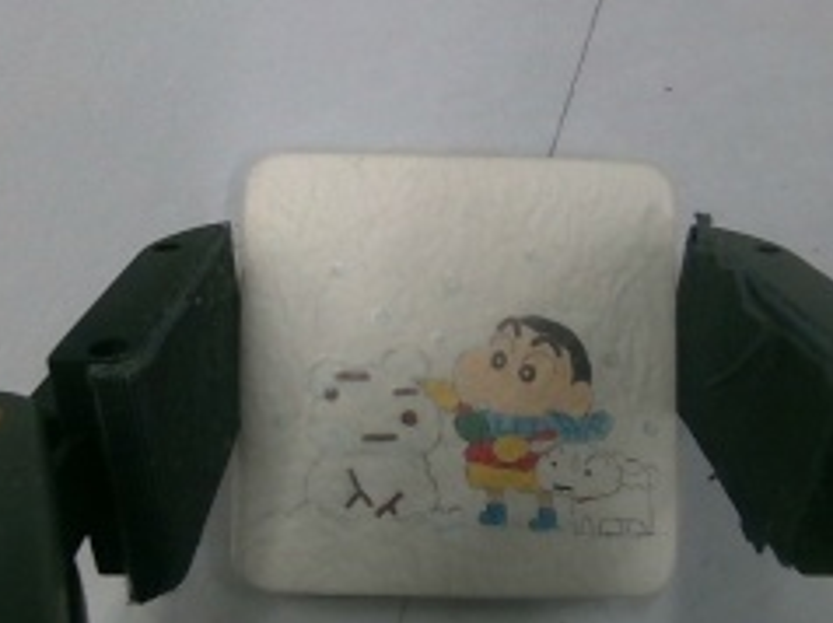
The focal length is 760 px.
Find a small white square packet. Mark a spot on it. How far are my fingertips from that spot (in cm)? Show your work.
Where the fingertips would meet: pixel (439, 321), depth ≈ 10.8 cm
Small white square packet: pixel (453, 449), depth ≈ 8.8 cm
Forward = object depth − fingertip depth = 8.8 − 10.8 = -2.0 cm
Right of the fingertips ≈ 0.1 cm
Down from the fingertips ≈ 1.6 cm
Total distance = √(forward² + right² + down²) = √((-2.0)² + 0.1² + 1.6²) = 2.6 cm
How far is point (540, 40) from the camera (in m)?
0.107
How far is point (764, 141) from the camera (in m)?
0.106
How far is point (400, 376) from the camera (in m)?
0.089
